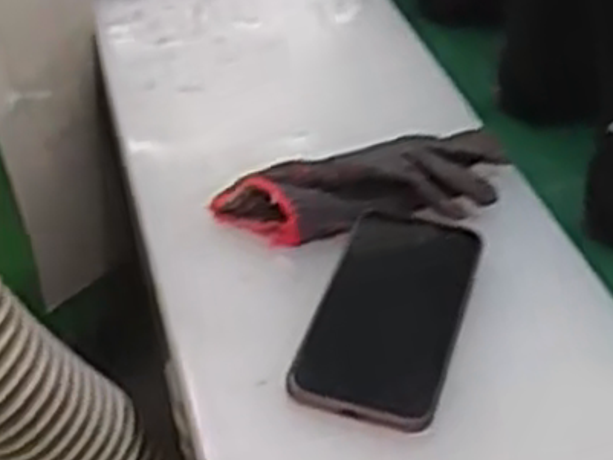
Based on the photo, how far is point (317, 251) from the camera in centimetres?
63.9

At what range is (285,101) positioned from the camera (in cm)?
80.4

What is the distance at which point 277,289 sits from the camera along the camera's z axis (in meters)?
0.613

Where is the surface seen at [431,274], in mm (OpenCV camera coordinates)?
(69, 24, 609)

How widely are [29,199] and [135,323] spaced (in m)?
0.169

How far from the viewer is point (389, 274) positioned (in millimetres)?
609

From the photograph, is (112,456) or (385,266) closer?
(385,266)

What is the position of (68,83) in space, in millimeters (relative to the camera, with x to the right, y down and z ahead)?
(-204, -126, 929)

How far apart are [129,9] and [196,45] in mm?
103

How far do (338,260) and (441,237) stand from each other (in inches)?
2.41

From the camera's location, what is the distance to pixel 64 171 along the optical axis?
972mm

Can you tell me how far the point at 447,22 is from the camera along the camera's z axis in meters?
1.017

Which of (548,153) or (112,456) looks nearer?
(548,153)

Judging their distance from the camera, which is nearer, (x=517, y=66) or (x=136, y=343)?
(x=517, y=66)

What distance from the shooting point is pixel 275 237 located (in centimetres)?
64.7

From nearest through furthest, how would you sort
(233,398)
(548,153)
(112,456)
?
(233,398) < (548,153) < (112,456)

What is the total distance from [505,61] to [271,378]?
0.427 meters

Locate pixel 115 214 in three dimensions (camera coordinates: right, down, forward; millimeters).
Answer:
(-176, -14, 1002)

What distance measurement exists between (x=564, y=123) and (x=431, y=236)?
21.1 centimetres

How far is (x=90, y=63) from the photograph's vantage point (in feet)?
3.011

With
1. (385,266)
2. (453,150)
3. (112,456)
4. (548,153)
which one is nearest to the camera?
(385,266)

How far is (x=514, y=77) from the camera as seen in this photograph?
863 mm
